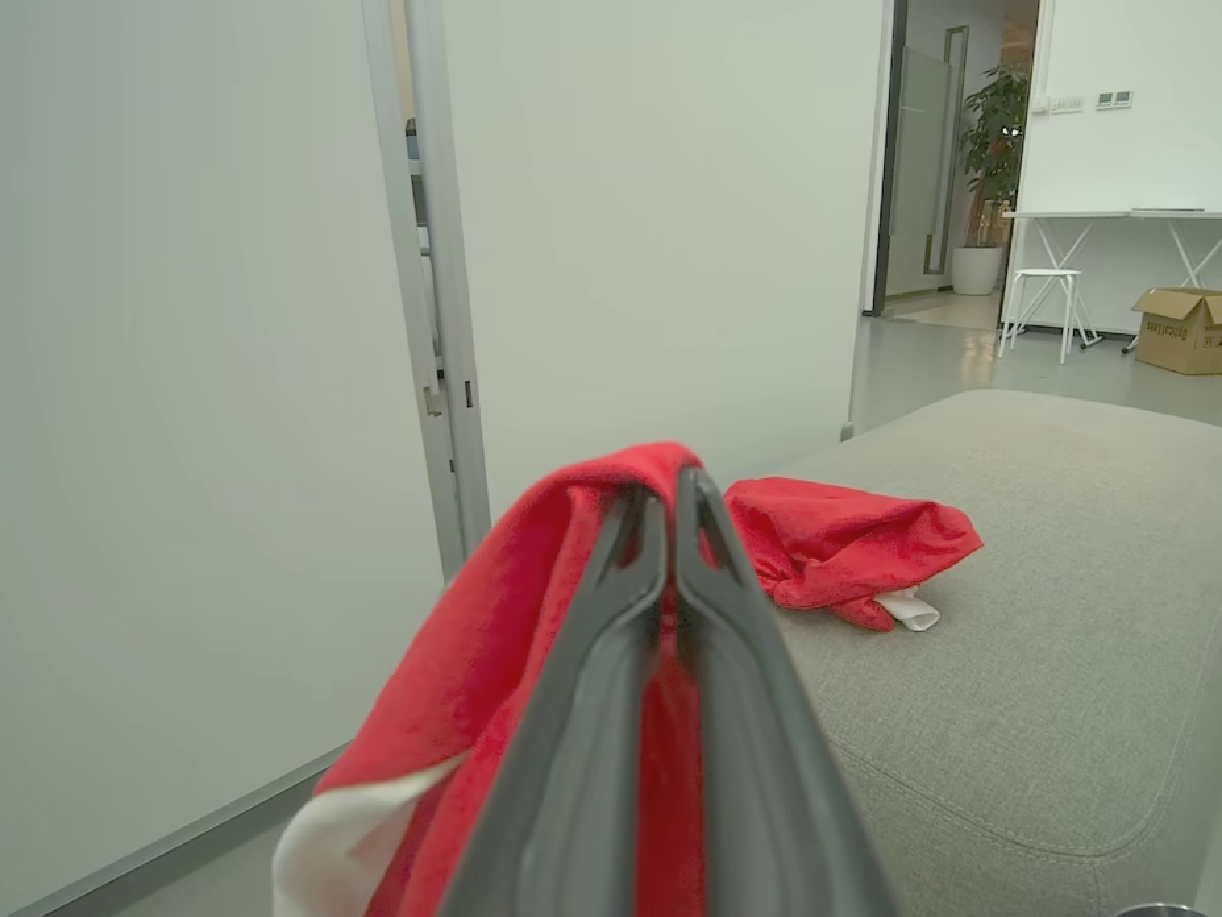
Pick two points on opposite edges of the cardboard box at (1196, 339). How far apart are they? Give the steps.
True span ≈ 35.8 cm
Opposite edges: (1196, 289), (1196, 373)
Span in the image = 373 - 289 = 84 px
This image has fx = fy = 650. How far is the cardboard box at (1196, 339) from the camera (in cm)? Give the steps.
Distance from the camera = focal length × true span / span in the image = 650 × 35.8 / 84 = 277.0 cm
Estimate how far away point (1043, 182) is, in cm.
320.6
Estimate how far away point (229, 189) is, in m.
0.591
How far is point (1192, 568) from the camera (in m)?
0.625
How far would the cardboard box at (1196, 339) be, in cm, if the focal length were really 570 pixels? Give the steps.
Distance from the camera = focal length × true span / span in the image = 570 × 35.8 / 84 = 242.9 cm
